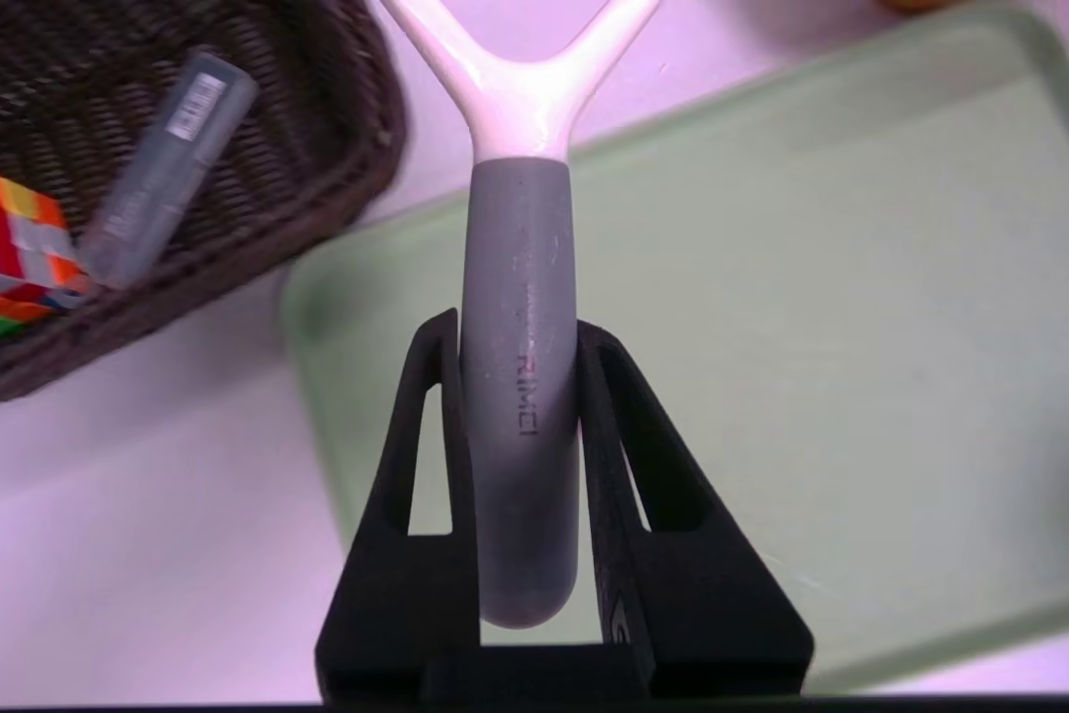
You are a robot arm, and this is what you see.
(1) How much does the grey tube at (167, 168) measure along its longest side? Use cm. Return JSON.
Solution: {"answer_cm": 12.7}
